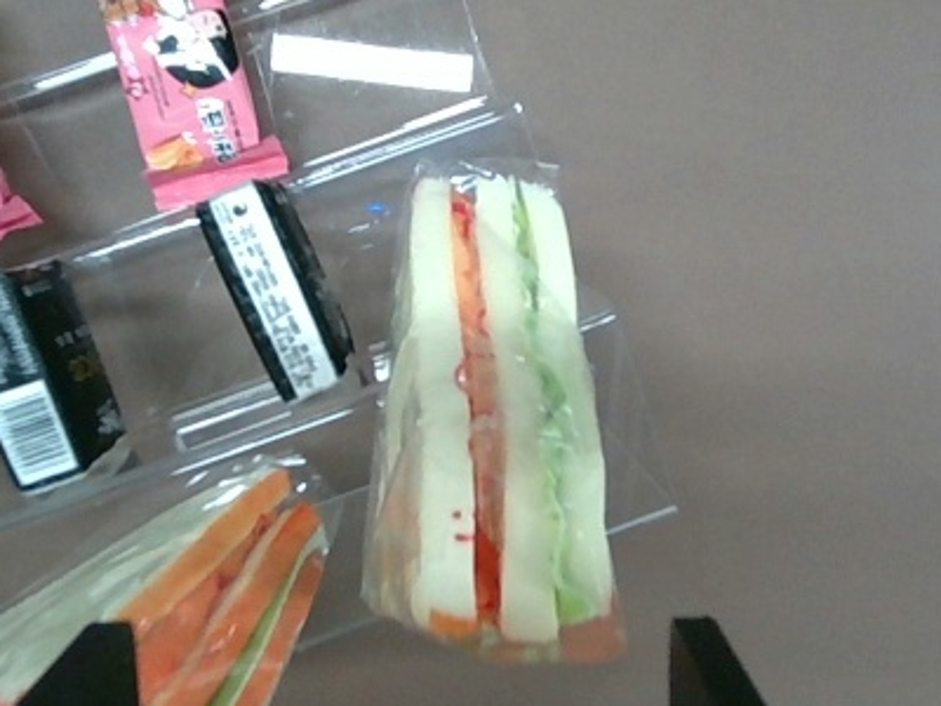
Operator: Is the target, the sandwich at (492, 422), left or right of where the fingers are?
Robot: Pretty sure it's right.
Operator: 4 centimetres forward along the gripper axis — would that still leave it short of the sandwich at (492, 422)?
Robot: yes
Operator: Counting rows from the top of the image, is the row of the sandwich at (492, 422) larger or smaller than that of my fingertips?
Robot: The row number is smaller for the sandwich at (492, 422).
